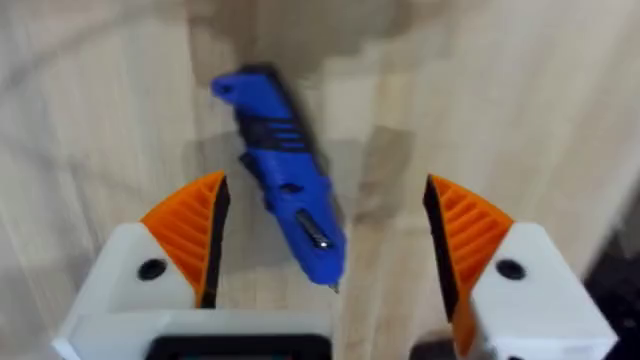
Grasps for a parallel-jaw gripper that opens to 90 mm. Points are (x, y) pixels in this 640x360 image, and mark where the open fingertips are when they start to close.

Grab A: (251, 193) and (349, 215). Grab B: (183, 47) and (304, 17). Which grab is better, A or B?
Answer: A

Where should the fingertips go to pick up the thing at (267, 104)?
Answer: [[249, 198], [332, 159]]

